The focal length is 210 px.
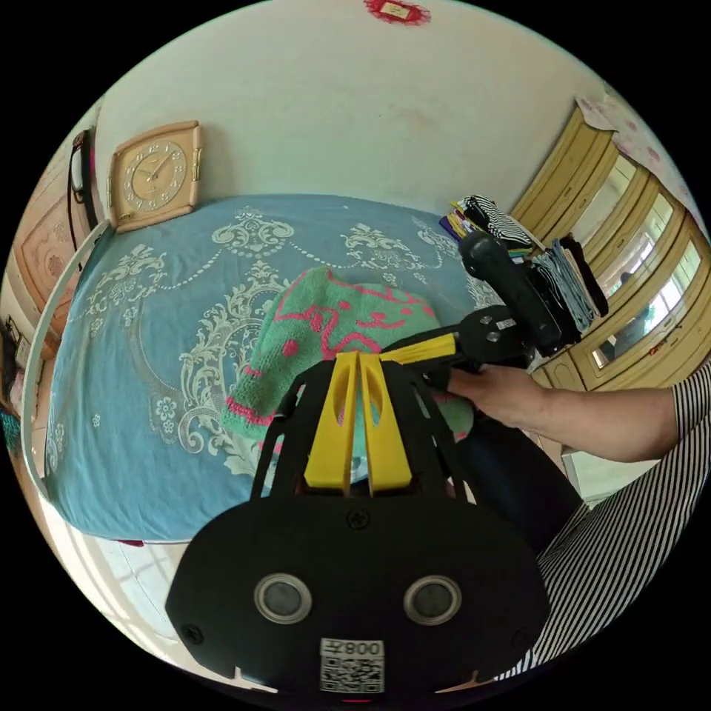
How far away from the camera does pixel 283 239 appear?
1.917 feet

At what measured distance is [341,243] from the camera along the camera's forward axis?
65.1cm

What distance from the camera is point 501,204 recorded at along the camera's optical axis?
1.216m

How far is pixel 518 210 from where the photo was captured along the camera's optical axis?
47.80 inches

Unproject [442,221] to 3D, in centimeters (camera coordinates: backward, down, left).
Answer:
(-105.5, -87.4, -52.6)

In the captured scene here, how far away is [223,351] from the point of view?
1.184 feet

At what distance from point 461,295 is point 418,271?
0.616ft

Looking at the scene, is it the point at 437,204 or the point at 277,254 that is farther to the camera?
the point at 437,204

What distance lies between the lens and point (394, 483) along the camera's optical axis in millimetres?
62

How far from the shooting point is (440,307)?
23.78 inches

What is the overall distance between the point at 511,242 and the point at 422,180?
25.05 inches

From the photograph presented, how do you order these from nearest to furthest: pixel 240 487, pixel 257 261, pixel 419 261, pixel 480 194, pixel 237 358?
pixel 240 487
pixel 237 358
pixel 257 261
pixel 419 261
pixel 480 194

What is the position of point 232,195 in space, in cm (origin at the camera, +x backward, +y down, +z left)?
(-66.0, -75.7, 57.0)

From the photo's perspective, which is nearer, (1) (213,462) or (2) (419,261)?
(1) (213,462)

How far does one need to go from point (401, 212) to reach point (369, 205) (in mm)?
215

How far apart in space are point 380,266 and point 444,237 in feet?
2.107

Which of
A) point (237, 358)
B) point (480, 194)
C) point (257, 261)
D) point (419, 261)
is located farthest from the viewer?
point (480, 194)

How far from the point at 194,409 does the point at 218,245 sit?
51.4 centimetres

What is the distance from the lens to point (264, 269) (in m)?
0.501

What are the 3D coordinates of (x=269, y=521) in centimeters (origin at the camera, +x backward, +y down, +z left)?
(-4.5, 4.4, 2.4)

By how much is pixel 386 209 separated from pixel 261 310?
934 mm

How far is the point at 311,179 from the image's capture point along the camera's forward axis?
2.462 ft
